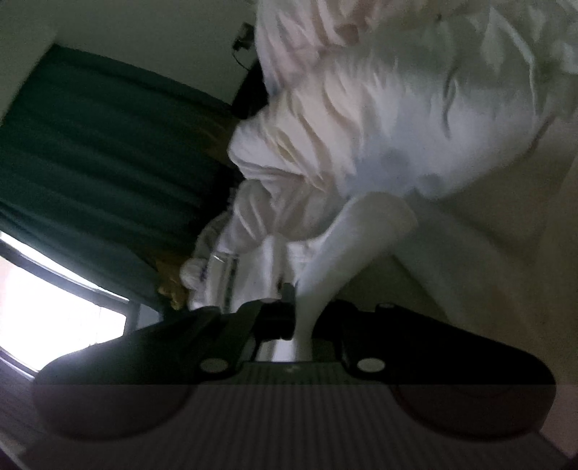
* **real distance pixel (278, 175) to pixel (87, 250) (millimeters):** 1363
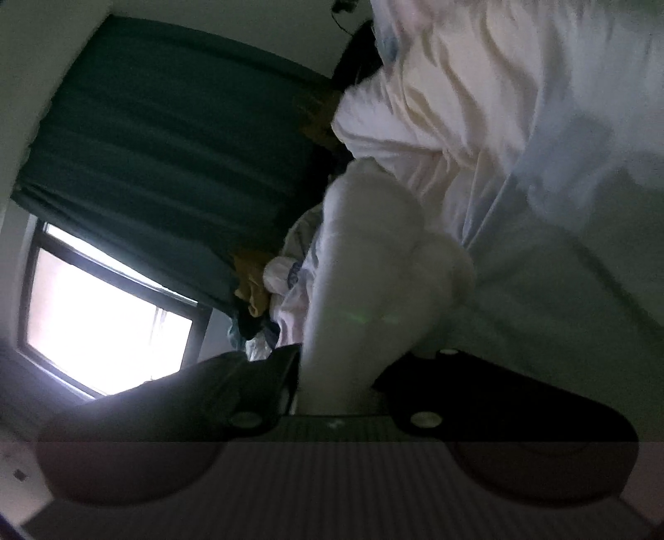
* **real distance pixel (559, 187) to pixel (208, 160) (millimeters):** 1652
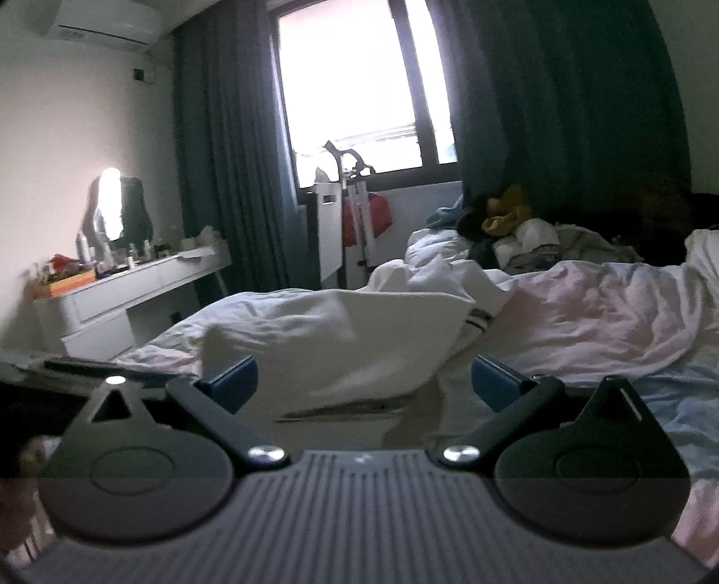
* **real distance pixel (150, 107) to pixel (381, 72) (millimeters):** 1673
